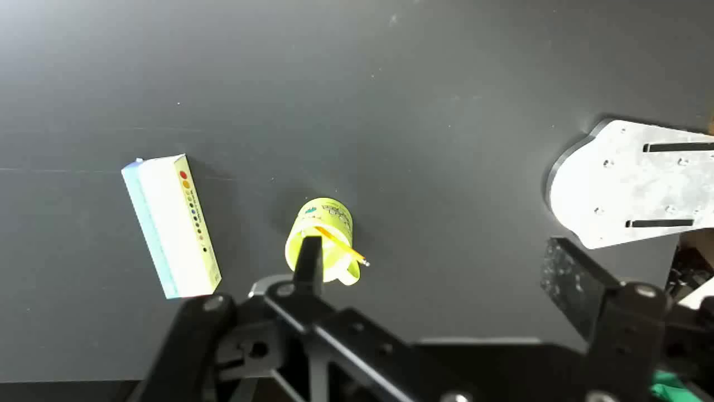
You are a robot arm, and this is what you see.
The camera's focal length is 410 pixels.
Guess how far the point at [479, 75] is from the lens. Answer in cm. Estimated at 54.1cm.
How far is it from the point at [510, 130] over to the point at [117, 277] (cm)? Just about 64.6cm.
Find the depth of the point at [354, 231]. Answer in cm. I'd say 62.7cm.
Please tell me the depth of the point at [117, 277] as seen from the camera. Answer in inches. Approximately 26.1in.
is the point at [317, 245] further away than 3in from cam yep
